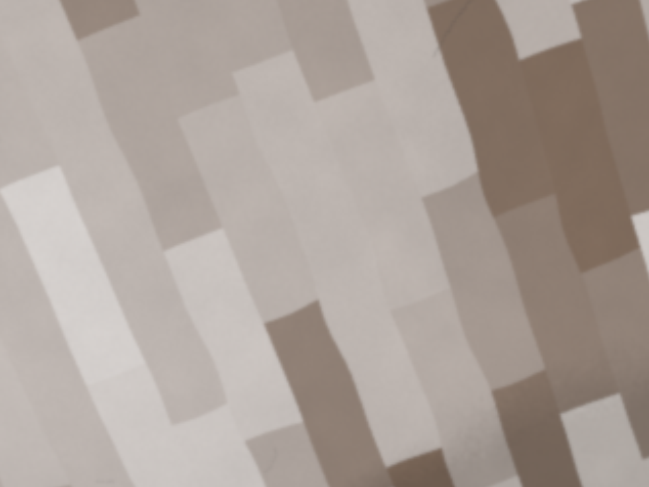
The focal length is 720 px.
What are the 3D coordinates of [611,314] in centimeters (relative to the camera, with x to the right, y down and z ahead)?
(5.2, 1.3, 12.7)

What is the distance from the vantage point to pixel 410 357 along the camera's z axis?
0.422 feet

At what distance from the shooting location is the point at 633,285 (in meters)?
0.127

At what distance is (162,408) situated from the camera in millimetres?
131

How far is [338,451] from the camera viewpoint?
0.427 ft

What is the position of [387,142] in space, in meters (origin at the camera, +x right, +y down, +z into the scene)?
(0.011, -0.017, 0.126)

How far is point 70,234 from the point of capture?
12.9cm

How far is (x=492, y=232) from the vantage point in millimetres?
127

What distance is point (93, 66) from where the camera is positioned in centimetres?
12.7

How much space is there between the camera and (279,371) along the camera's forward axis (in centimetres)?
13.0

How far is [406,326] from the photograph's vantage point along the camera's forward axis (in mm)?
128
